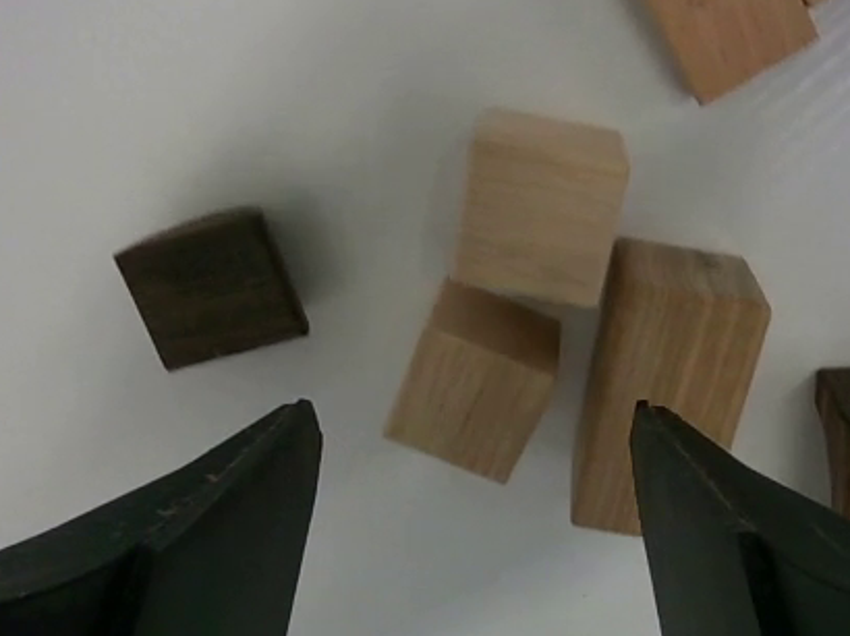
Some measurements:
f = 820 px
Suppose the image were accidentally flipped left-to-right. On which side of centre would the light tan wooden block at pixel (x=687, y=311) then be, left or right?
left
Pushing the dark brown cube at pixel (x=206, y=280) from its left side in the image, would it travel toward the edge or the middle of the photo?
the middle
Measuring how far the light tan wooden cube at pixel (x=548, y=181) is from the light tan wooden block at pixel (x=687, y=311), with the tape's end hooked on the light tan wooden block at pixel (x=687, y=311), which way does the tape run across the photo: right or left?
left
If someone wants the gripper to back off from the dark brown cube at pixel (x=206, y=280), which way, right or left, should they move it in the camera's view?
right
